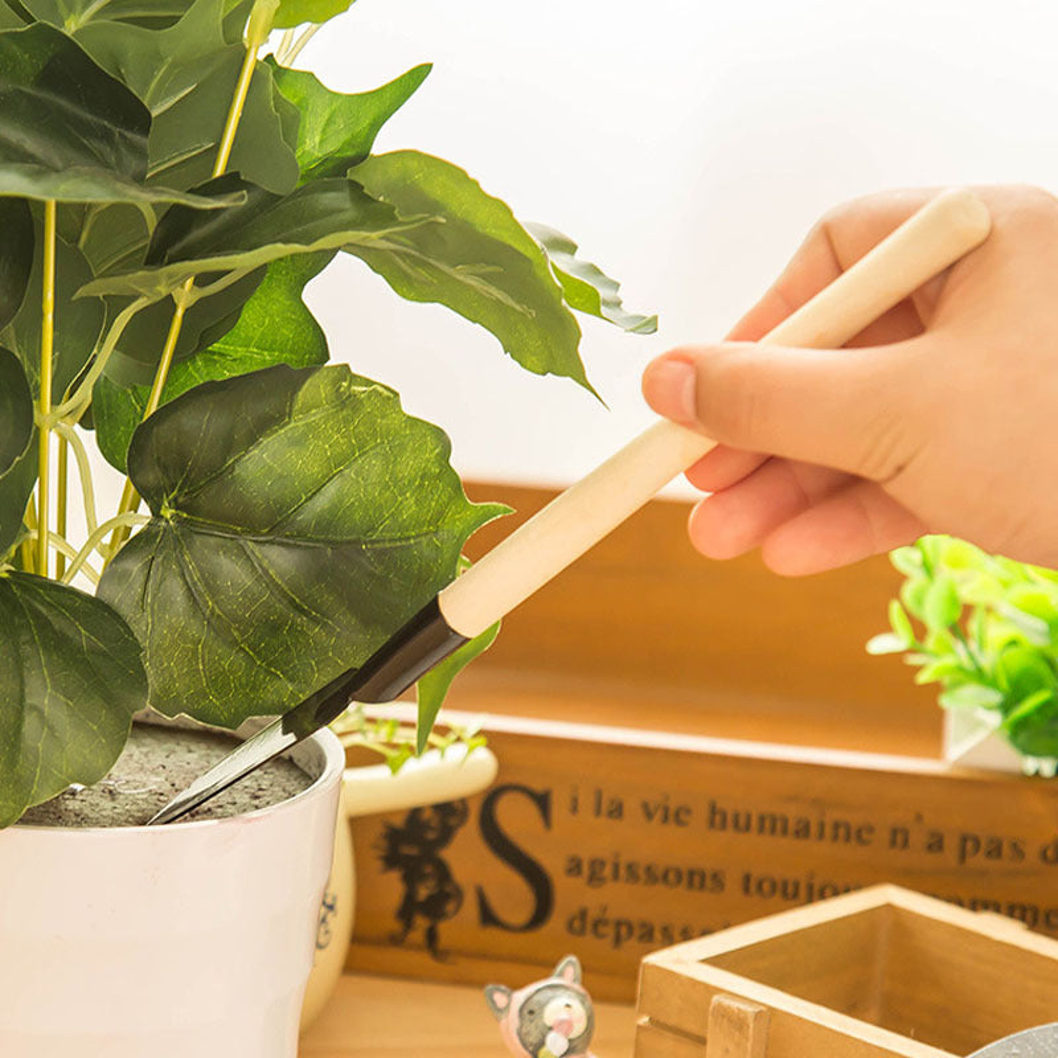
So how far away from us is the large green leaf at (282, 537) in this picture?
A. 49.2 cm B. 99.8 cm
A.
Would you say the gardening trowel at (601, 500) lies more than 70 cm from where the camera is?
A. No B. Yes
A.
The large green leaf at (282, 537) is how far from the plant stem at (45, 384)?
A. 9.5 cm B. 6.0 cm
B.
